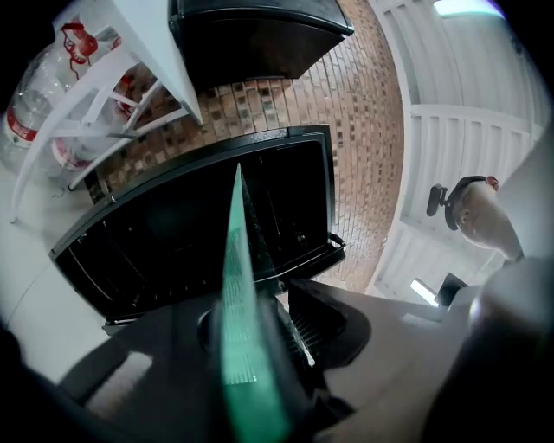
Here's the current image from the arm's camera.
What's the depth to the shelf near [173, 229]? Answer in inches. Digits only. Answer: 19.8
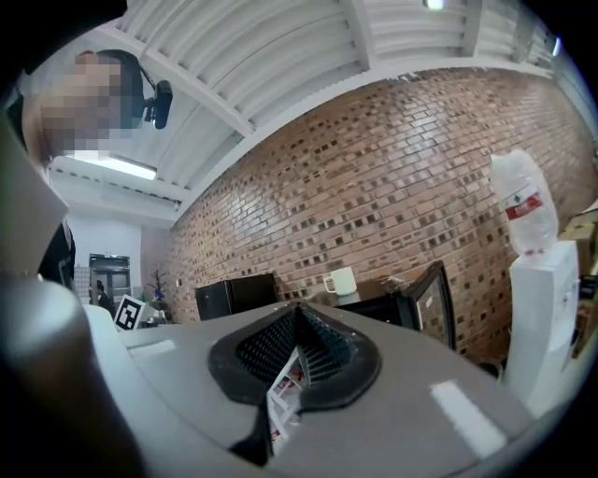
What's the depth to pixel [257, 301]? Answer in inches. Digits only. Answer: 29.4
